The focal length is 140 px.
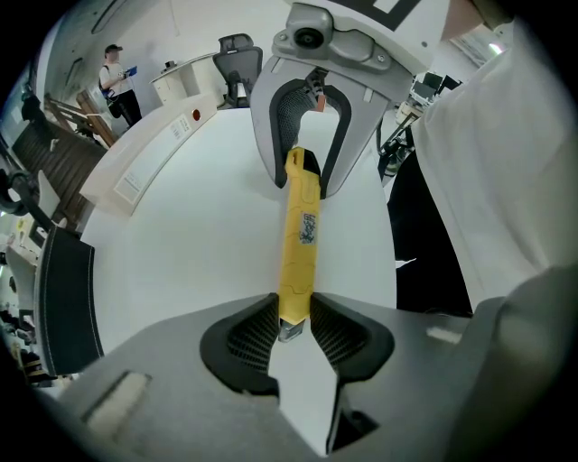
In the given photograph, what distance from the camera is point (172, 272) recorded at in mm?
110

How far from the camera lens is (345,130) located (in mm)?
84

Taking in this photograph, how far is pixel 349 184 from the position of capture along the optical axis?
0.161 metres

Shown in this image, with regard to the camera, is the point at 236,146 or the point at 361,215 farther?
the point at 236,146

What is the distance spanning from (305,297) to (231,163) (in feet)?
0.619

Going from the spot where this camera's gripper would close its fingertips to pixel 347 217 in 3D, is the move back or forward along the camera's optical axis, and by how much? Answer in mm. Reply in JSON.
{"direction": "forward", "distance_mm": 31}

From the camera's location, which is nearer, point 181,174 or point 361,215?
point 361,215

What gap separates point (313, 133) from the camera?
0.209 m

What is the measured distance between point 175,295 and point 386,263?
21.2cm

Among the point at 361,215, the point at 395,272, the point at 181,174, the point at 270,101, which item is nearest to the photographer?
the point at 270,101

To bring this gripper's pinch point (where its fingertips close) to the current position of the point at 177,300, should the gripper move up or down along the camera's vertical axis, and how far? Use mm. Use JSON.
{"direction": "down", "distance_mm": 19}

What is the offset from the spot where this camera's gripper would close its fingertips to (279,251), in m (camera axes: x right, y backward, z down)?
(-0.019, -0.015, -0.030)

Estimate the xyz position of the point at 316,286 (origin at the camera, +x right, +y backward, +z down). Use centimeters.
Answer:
(2.2, -11.2, 5.3)

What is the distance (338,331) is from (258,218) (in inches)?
4.64

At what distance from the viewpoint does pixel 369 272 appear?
11.6 cm

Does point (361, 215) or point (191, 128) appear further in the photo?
point (191, 128)

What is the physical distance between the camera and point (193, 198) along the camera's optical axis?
14.7 centimetres

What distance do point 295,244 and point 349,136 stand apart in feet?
0.301

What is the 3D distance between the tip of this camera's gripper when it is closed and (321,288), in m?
0.018

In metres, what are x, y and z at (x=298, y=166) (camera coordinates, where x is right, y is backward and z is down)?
(0.006, -0.111, -0.051)

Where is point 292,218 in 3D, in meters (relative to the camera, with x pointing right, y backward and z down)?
(0.000, -0.107, -0.006)

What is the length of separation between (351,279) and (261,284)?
3.20 inches

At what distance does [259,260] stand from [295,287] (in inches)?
1.67

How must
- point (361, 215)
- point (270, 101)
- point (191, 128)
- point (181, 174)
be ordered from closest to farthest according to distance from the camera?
point (270, 101) < point (361, 215) < point (181, 174) < point (191, 128)

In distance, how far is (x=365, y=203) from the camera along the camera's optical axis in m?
0.149

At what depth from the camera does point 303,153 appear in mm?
114

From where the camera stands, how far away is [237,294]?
0.107 m
